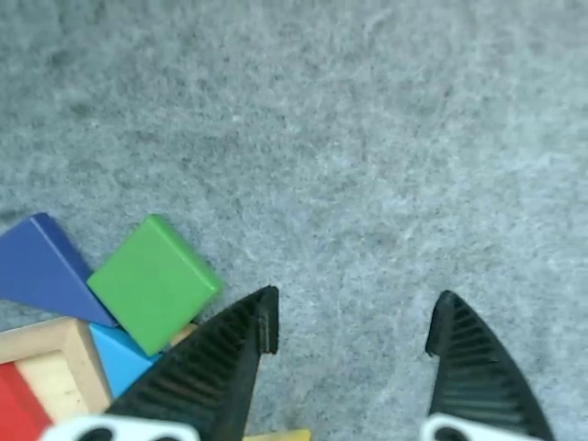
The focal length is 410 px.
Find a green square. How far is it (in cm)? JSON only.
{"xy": [153, 284], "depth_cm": 14.1}
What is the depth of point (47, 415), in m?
0.160
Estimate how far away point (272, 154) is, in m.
0.139
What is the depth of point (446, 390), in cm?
8.6
